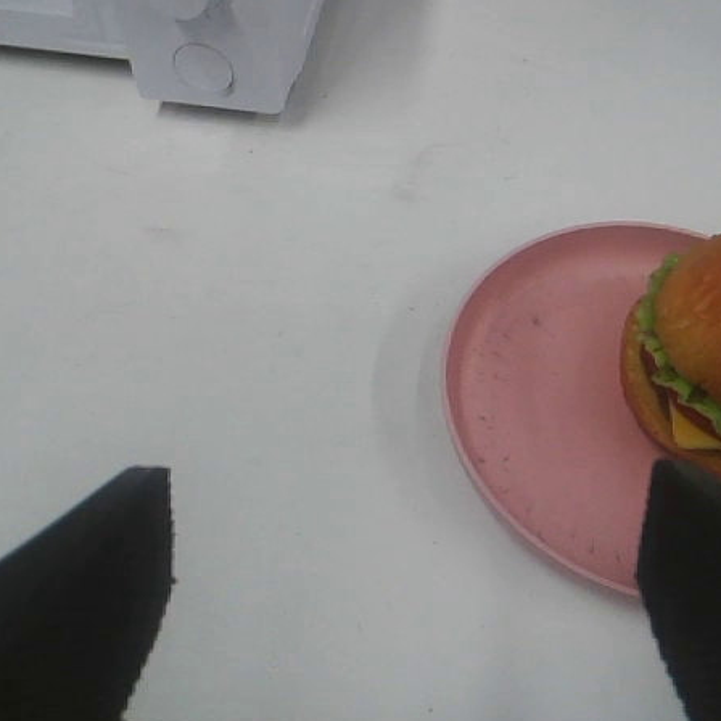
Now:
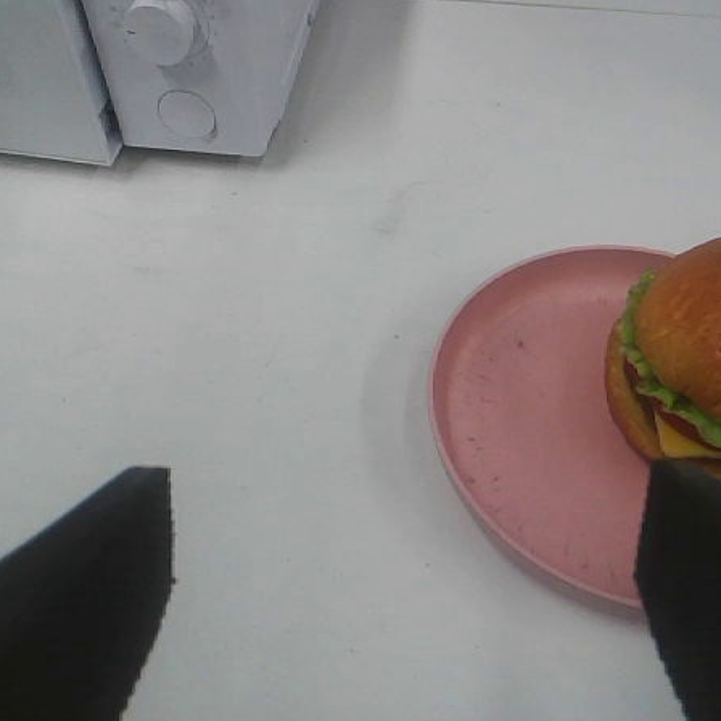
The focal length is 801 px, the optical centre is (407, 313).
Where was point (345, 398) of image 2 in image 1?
[358, 370]
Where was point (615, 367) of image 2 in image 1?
[632, 351]
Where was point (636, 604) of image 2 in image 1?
[638, 596]
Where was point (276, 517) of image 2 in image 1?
[286, 489]
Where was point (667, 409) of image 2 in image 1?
[682, 401]
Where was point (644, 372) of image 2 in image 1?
[661, 362]
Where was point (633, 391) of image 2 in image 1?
[649, 379]
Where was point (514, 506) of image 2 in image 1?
[523, 488]
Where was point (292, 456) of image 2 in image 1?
[303, 428]
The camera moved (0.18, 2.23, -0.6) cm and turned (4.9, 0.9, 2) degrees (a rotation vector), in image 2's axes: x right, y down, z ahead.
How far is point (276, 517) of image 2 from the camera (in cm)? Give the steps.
Match in image 1: (286, 489)
Lens distortion: small
Without the rotation = (286, 489) rotated by (-4.9, -0.9, -2) degrees = (278, 567)
Parallax in y = 567 - 517 = 50 px
Pixels from centre = 567 - 313 = 254 px
Depth = (focal length * move down - pixels from centre * move ahead) / parallax = (801 * 2.23 - 254 * (-0.6)) / 50 = (1786.23 - (-152.4)) / 50 = 1938.63 / 50 = 38.8 cm
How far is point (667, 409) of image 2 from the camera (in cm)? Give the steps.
Match in image 1: (682, 401)
Lens distortion: small
Without the rotation = (682, 401) rotated by (-4.9, -0.9, -2) degrees = (675, 461)
Parallax in y = 461 - 409 = 52 px
Pixels from centre = 461 - 313 = 148 px
Depth = (focal length * move down - pixels from centre * move ahead) / parallax = (801 * 2.23 - 148 * (-0.6)) / 52 = (1786.23 - (-88.8)) / 52 = 1875.03 / 52 = 36.1 cm
